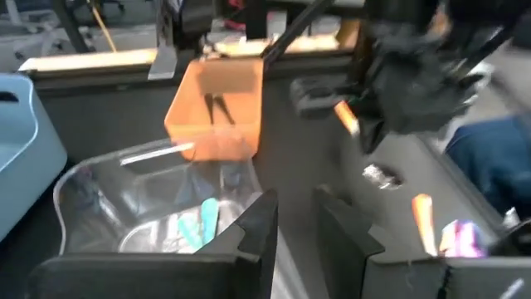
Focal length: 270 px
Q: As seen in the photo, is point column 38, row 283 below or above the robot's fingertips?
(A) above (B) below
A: B
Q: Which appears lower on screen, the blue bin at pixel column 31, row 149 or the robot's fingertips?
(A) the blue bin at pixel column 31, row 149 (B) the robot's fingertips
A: B
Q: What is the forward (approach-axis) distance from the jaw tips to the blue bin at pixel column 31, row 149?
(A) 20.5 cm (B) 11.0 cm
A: A
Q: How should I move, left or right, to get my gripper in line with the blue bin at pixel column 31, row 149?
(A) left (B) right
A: A
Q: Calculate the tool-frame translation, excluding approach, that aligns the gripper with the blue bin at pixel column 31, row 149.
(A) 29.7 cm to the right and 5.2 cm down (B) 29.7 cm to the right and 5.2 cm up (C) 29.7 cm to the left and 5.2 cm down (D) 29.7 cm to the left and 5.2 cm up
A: C
